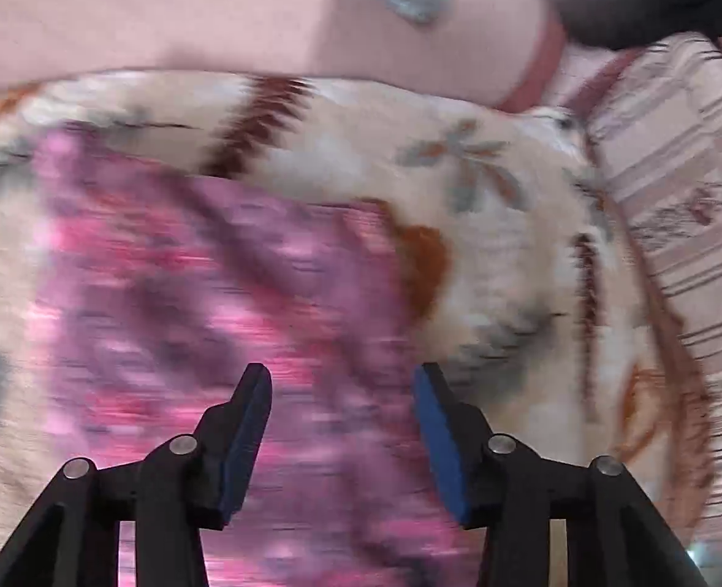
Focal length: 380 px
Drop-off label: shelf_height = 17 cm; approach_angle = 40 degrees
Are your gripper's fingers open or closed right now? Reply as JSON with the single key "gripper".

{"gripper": "open"}

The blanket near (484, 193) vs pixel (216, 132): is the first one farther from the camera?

yes

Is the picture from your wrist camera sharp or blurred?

It is blurred, with horizontal smearing across much of the fabric.

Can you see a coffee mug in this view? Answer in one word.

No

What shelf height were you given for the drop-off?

The shelf height given is 17 cm.

